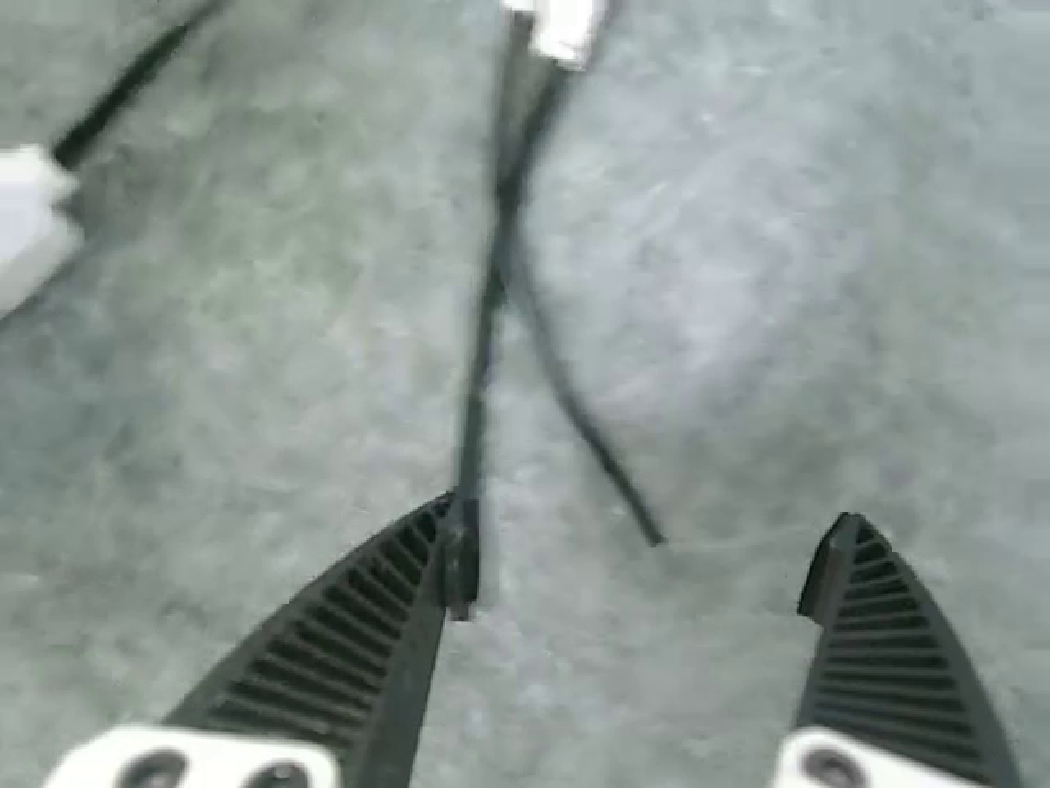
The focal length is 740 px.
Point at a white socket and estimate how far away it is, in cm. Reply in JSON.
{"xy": [25, 230], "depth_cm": 16.3}
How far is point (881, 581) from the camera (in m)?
0.107
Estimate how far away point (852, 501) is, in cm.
18.3
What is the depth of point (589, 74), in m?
0.180
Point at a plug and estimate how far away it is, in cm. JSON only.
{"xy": [558, 25], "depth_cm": 17.6}
